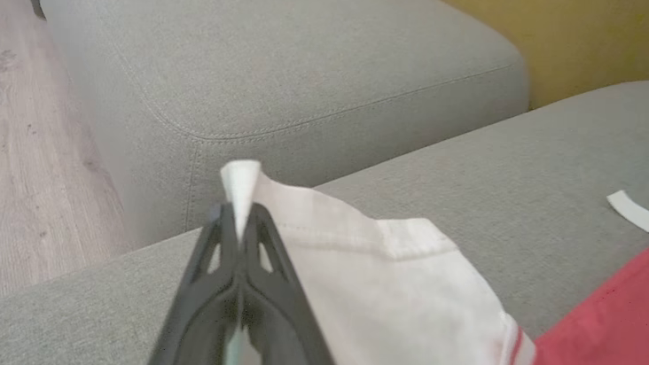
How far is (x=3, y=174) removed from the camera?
756mm

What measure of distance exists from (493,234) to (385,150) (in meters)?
0.23

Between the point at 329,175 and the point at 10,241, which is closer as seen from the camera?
the point at 329,175

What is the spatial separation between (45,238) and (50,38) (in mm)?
821

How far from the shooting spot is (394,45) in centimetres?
57.5

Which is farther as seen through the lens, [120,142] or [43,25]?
[43,25]

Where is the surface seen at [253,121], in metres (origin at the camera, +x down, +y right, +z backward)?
(-0.062, -0.073, -0.437)

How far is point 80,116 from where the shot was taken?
932 mm

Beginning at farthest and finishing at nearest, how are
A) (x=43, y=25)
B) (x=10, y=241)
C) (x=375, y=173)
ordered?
1. (x=43, y=25)
2. (x=10, y=241)
3. (x=375, y=173)

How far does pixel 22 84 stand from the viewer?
0.99 m

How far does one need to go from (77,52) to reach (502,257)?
65.7 cm

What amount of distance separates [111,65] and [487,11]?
594 mm

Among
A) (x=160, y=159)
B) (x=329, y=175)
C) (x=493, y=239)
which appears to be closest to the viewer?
(x=493, y=239)

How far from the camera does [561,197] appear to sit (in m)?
0.35

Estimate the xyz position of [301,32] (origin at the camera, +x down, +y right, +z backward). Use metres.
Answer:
(-0.189, -0.029, -0.550)

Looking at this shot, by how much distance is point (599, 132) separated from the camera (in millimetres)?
457

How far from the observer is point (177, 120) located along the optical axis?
1.408ft

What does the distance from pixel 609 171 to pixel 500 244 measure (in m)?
0.15

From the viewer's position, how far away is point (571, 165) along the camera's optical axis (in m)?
0.40

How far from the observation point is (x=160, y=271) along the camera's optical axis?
0.26m

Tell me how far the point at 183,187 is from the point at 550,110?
1.327ft

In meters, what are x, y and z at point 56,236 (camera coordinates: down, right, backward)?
(0.094, -0.461, -0.678)

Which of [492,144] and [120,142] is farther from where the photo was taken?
[120,142]
